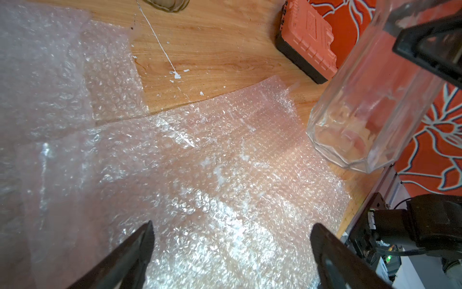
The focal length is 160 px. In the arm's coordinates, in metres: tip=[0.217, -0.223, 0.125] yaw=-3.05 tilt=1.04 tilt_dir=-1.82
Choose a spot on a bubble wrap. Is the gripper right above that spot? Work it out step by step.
Bubble wrap: pixel (215, 167)
Going straight down, the gripper lands at: (186, 230)
Offset right in the picture ≈ 0.031 m
Offset up in the picture ≈ 0.071 m
Picture right, in the arm's axes = (cos(yaw), sin(yaw)) = (cos(-3.05), sin(-3.05)) = (-0.996, -0.091)
Picture up, in the arm's axes = (-sin(yaw), cos(yaw)) = (0.091, -0.996)
Move = offset right · picture right + offset up · picture up = 0.031 · (-0.996, -0.091) + 0.071 · (0.091, -0.996) = (-0.024, -0.074) m
New position = tip + move = (0.217, -0.223) + (-0.024, -0.074) = (0.193, -0.297) m
Length of the move = √((-0.024)² + (-0.074)²) = 0.078 m
Lined up (within 0.02 m)? 0.078 ≥ 0.02, so no
